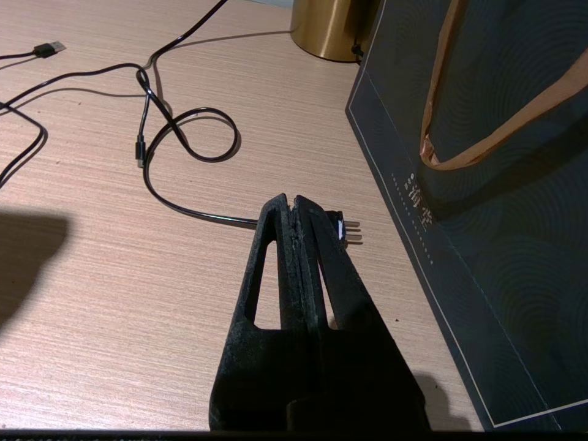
(1) Is it more than 30 cm from the camera to pixel (139, 62)? Reply YES or NO.
Solution: YES
(2) Give me the range from the camera to pixel (255, 68). (in centimetres)
Solution: 44.7 cm
(3) Camera-to-pixel (70, 176) range? (in centimetres)
Solution: 32.0 cm
(4) Tell me the distance from the camera to pixel (93, 350). (in centimetres)
Solution: 24.2 cm
(5) From this vantage point, how far off is pixel (63, 277)? (in centimetres)
Solution: 26.8 cm
(6) Looking at this photo, what's the depth of pixel (67, 239)? (in centimetres)
Solution: 28.5 cm
(7) distance from camera to pixel (417, 188)? (in centimetres)
Solution: 30.2 cm
